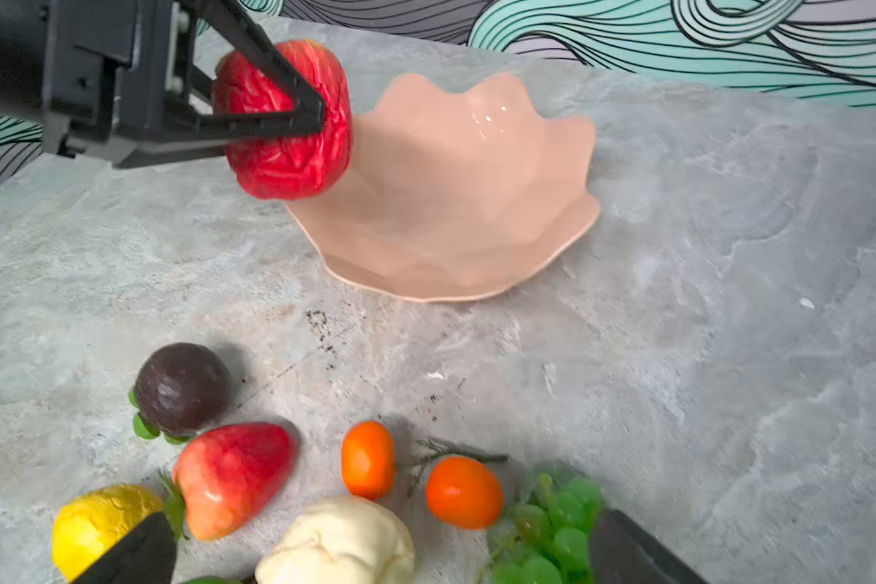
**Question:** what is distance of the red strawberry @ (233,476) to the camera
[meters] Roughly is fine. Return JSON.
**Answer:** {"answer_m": 0.24}

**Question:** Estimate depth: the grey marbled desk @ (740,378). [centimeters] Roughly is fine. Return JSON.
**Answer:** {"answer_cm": 28}

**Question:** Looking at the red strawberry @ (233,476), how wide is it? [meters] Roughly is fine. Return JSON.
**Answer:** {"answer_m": 0.07}

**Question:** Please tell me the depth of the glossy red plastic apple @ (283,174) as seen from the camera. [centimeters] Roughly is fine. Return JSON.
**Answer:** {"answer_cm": 20}

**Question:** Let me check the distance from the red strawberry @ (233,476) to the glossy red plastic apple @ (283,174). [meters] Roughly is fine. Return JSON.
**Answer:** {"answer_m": 0.16}

